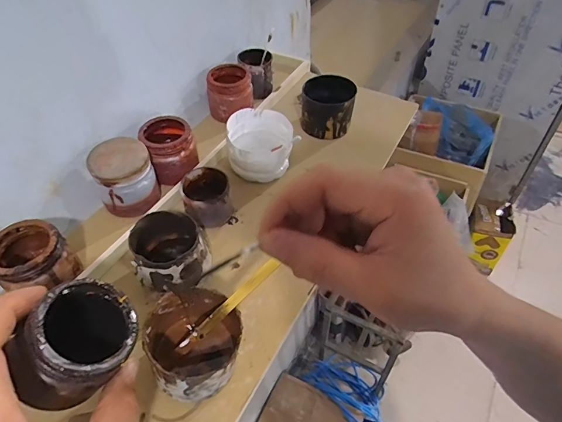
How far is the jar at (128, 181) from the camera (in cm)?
37.8
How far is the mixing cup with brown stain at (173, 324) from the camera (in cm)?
29.0
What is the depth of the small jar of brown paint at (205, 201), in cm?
38.2
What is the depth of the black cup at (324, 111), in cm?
47.3
